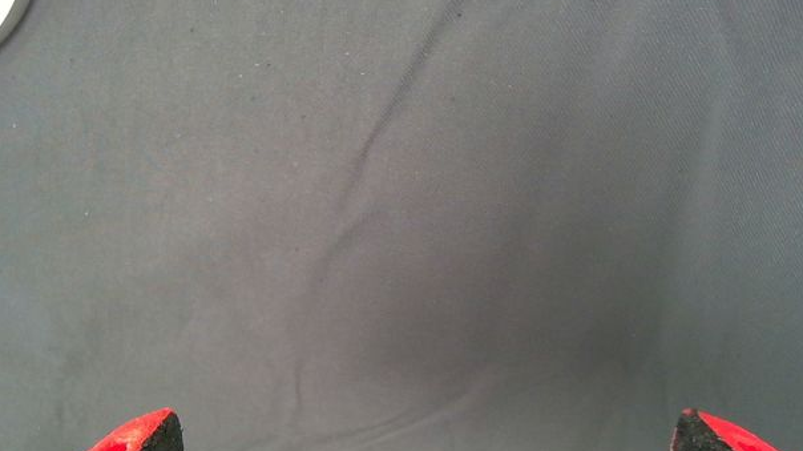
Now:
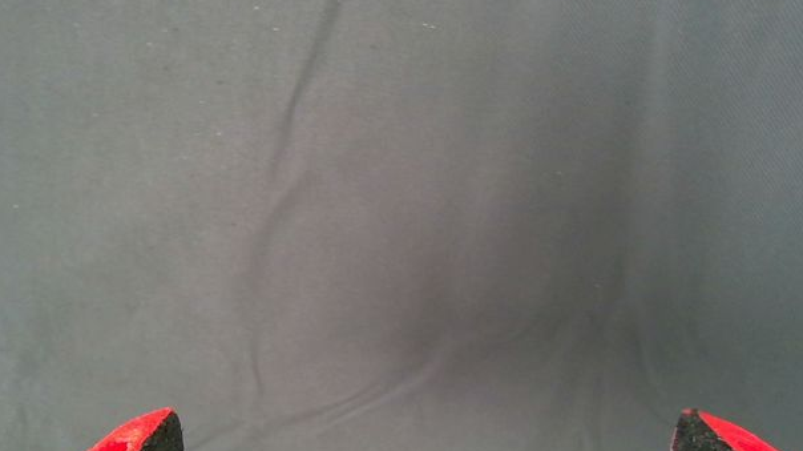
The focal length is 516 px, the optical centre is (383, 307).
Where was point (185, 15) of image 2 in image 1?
[279, 52]
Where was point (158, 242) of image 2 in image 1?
[221, 260]
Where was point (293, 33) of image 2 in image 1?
[378, 79]
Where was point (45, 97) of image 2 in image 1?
[133, 115]
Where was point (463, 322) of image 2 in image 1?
[503, 359]
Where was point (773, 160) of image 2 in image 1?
out of view
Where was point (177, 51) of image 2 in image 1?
[266, 84]
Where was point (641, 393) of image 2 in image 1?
[662, 438]
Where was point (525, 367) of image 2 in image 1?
[557, 406]
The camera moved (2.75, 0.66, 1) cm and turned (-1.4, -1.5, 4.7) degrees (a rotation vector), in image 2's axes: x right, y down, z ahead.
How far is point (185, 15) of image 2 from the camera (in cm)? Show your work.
In image 1: (279, 52)
Lens distortion: small
Without the rotation = (279, 52) rotated by (1.4, 1.5, -4.7) degrees = (271, 47)
Parallax in x = 271 - 185 = 86 px
Pixels from centre = 271 - 383 = -112 px
Depth = (focal length * move right - pixels from centre * move ahead) / parallax = (516 * 2.75 - (-112) * 1) / 86 = (1419 - (-112)) / 86 = 1531 / 86 = 17.8 cm
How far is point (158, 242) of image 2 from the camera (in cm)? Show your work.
In image 1: (221, 260)
Lens distortion: small
Without the rotation = (221, 260) rotated by (1.4, 1.5, -4.7) degrees = (232, 261)
Parallax in x = 232 - 158 = 74 px
Pixels from centre = 232 - 383 = -151 px
Depth = (focal length * move right - pixels from centre * move ahead) / parallax = (516 * 2.75 - (-151) * 1) / 74 = (1419 - (-151)) / 74 = 1570 / 74 = 21.2 cm
